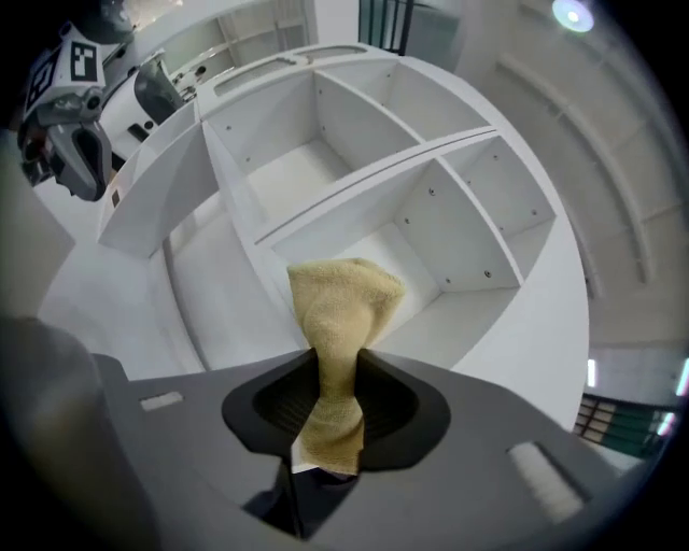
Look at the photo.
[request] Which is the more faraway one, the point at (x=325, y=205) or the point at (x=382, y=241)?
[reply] It would be the point at (x=382, y=241).
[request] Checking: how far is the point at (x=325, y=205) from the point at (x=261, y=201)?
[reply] approx 37.2 cm
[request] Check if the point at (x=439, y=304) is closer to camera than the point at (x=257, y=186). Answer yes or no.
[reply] Yes.
